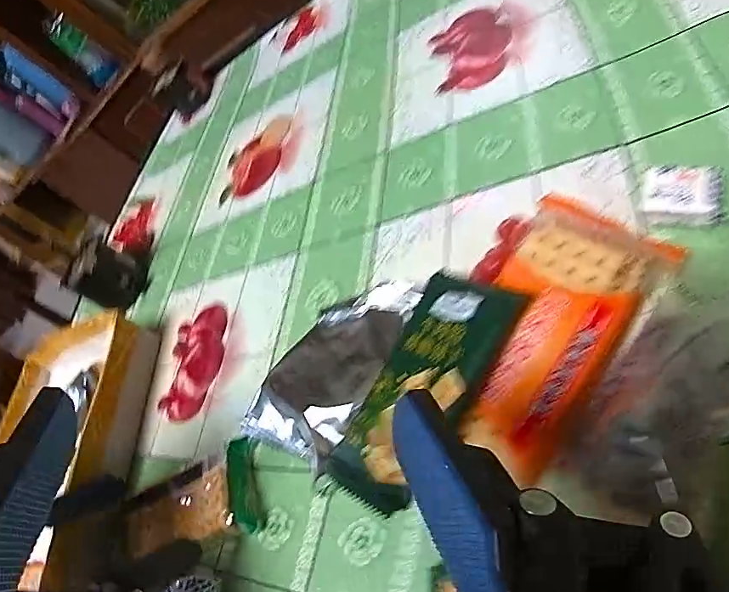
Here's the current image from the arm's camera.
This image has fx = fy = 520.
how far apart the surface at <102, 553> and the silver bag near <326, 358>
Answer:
Roughly 20.4 centimeters.
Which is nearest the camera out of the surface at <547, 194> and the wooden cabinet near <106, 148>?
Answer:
The surface at <547, 194>.
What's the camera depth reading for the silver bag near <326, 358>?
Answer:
Roughly 23.3 centimeters.
